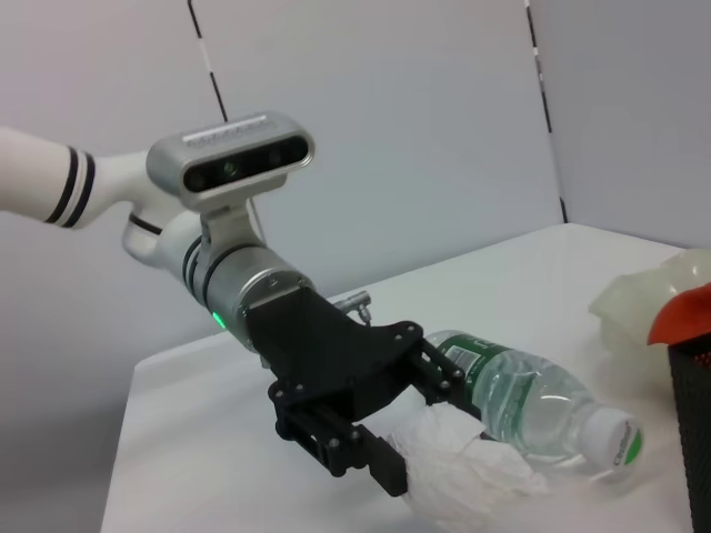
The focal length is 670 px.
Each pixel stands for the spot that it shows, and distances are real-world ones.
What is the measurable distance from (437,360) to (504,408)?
96mm

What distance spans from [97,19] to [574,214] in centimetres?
63.2

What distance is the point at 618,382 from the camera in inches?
19.41

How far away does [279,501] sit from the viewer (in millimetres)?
452

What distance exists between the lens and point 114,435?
85.9cm

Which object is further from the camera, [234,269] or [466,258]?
[466,258]

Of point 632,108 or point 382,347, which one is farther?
point 632,108

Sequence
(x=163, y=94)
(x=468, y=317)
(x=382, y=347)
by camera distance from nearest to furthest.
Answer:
1. (x=382, y=347)
2. (x=468, y=317)
3. (x=163, y=94)

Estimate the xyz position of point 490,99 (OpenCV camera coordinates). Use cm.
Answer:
(16.4, -21.7, 86.9)

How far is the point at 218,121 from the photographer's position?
812mm

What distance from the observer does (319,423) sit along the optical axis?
12.51 inches

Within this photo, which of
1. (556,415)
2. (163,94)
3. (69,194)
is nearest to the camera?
(556,415)

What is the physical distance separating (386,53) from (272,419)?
48.1 cm

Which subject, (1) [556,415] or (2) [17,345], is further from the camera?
(2) [17,345]

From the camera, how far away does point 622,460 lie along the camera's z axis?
367mm

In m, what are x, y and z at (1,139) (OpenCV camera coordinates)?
(-0.229, -0.082, 0.430)

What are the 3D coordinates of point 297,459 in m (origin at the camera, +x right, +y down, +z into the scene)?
(-0.049, 0.142, 0.500)

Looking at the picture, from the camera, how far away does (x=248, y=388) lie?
2.137ft

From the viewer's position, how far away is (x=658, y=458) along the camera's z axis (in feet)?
1.312

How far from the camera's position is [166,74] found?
78.8 cm

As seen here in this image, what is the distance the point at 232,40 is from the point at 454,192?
335 millimetres

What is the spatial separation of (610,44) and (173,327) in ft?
1.982

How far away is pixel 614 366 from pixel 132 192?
382 millimetres
